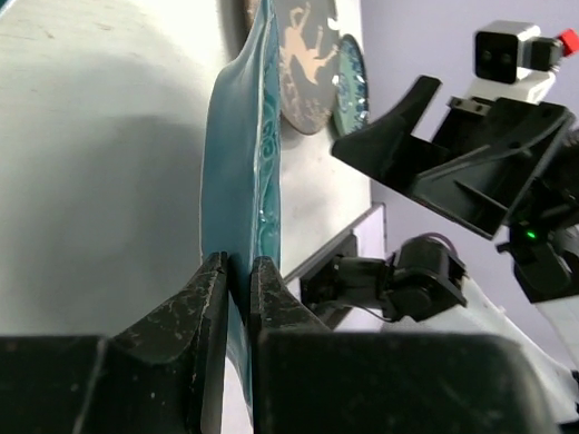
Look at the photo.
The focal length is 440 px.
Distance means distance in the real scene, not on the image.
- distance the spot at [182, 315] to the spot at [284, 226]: 0.348 m
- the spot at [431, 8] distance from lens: 0.702 m
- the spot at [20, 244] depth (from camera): 0.185 m
